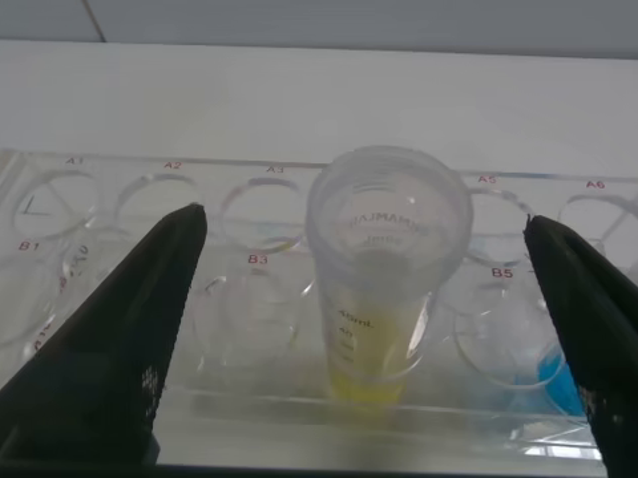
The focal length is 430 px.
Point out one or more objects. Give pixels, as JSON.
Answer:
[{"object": "clear well rack", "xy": [81, 252]}]

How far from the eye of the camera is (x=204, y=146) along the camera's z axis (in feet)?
0.89

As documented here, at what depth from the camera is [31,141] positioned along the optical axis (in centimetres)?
28.2

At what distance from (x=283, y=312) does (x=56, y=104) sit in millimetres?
231

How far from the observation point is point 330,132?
27.1cm

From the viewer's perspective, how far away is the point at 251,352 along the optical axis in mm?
189

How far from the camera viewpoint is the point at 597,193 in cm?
23.4

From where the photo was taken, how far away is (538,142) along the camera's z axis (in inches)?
10.09

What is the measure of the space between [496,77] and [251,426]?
10.51 inches

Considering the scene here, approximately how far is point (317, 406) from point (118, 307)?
11.5 centimetres

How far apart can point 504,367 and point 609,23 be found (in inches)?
9.94

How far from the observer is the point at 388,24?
11.77 inches

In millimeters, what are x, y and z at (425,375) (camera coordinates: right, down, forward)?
(45, 57, 179)

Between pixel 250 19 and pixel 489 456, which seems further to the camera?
pixel 250 19

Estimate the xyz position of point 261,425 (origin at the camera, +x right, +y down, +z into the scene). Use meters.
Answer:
(-0.023, 0.076, 0.174)

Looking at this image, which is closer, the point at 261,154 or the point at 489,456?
the point at 489,456

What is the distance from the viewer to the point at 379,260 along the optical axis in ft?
0.26

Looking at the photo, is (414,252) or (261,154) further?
(261,154)
